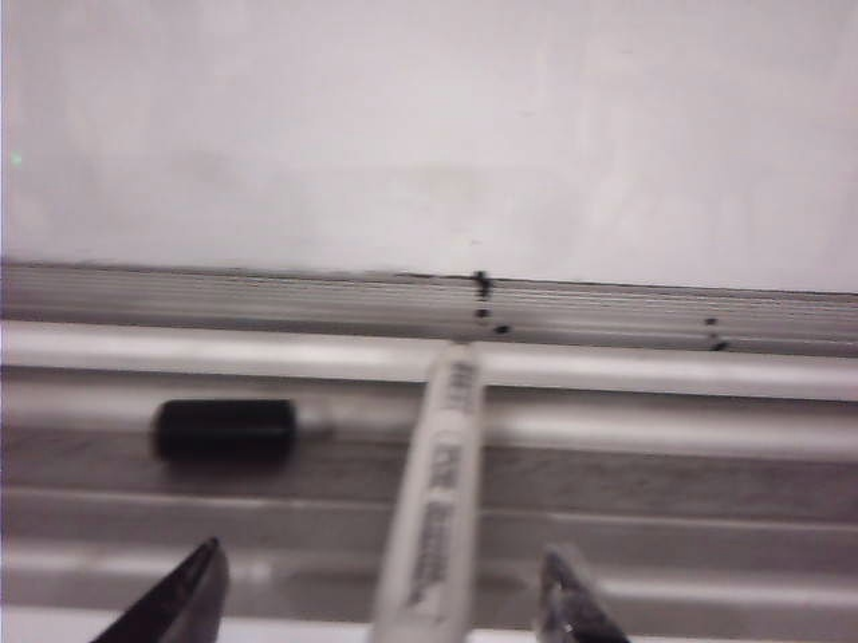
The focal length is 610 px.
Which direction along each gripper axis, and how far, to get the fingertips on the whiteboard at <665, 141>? 6.2 centimetres right, then 4.2 centimetres up, then 8.6 centimetres forward
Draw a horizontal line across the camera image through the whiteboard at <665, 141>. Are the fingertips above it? no
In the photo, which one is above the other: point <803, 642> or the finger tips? the finger tips
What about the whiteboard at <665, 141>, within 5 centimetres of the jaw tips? no
